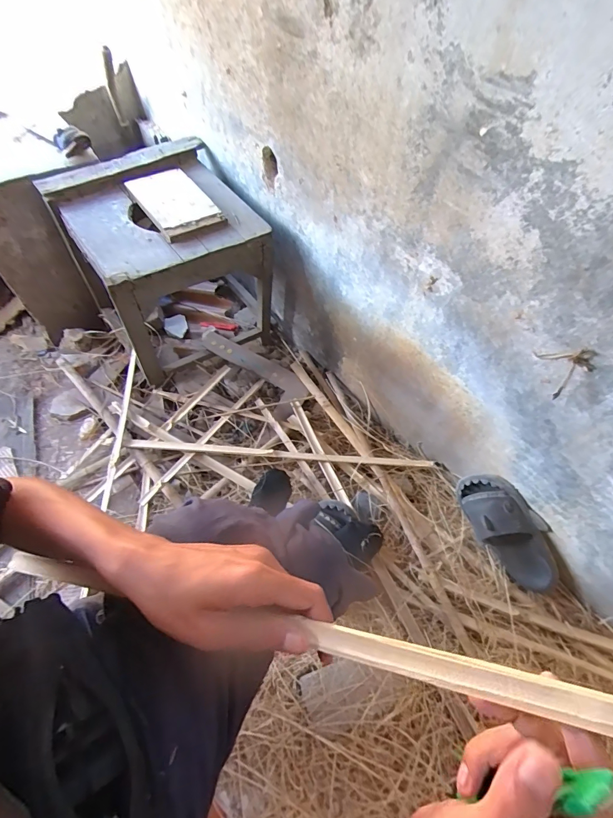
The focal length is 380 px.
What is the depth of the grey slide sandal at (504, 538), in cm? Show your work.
Opposite edges: (461, 479), (554, 587)
Physical size ~ 32.2 cm
Size in pixels = sqrt((554 - 461)**2 + (587 - 479)**2) = 143 px
Depth = focal length * physical size / size in pixels = 380 * 32.2 / 143 = 85.6 cm
